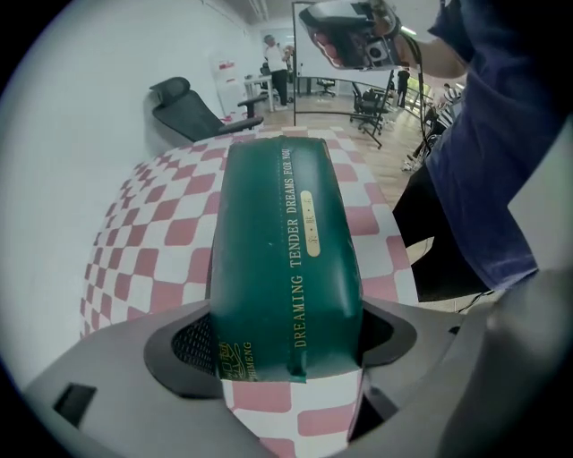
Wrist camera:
[request] Depth to the packet @ (x=286, y=259), please.
[reply] 7.8 cm.
[request] dist the point at (x=352, y=182) to the packet @ (x=286, y=259)?
[reply] About 28.2 cm.
[request] Where along the depth axis is the point at (x=282, y=329), counting from the camera?
[reply] I'd say 6.9 cm.
[request] Estimate the camera's range to the point at (x=336, y=131).
[reply] The camera is 40.6 cm from the point at (x=336, y=131).
